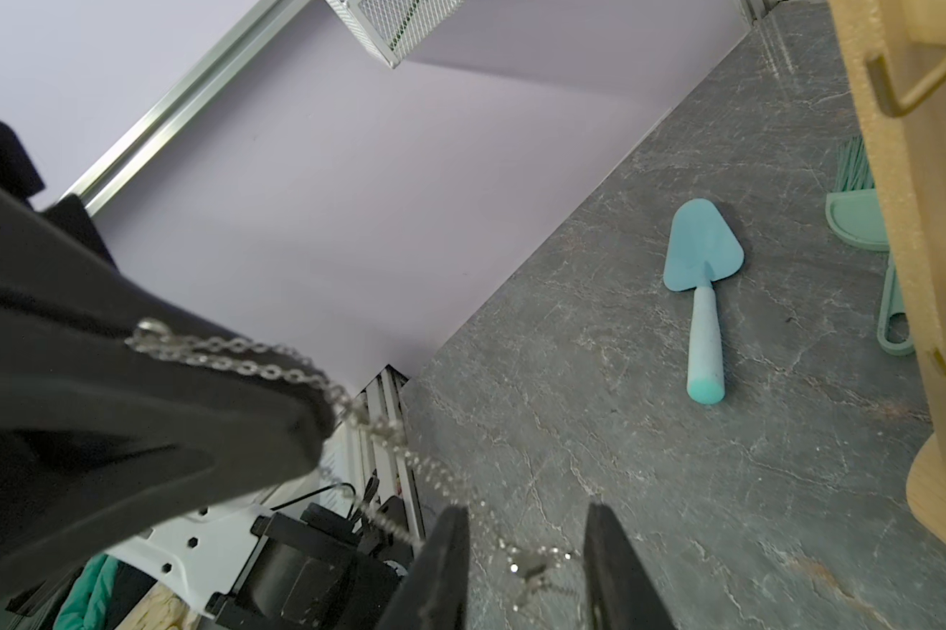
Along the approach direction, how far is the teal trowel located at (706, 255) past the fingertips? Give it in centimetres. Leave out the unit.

33.3

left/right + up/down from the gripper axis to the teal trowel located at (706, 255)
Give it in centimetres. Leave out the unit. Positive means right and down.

+16.5, +10.2

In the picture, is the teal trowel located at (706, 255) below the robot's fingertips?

no

